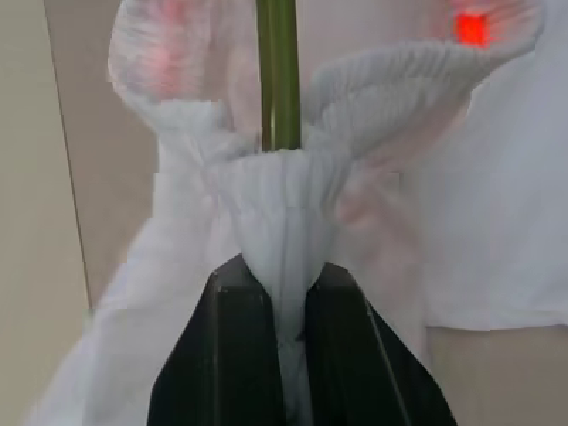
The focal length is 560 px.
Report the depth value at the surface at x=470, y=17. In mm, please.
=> Approx. 114 mm
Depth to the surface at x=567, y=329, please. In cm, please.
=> Approx. 20.0 cm
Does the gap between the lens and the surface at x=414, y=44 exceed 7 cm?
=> Yes
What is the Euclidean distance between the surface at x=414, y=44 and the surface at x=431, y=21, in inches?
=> Approx. 0.9 in
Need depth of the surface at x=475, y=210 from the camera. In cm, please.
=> Approx. 21.6 cm
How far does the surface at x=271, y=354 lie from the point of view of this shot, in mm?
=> Approx. 65 mm
